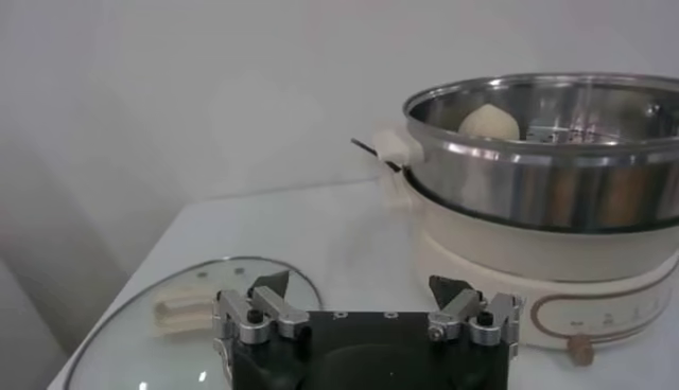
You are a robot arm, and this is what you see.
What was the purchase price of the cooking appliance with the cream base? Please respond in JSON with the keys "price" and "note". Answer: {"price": null, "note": "The price cannot be determined from the photo."}
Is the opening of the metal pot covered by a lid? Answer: No, it is uncovered.
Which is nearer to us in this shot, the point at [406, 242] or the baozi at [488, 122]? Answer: the baozi at [488, 122]
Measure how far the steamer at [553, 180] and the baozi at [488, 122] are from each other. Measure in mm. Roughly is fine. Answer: approx. 183 mm
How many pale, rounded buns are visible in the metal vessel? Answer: There is one bun visible in the metal vessel.
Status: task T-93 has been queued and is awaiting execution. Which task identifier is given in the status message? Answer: T-93
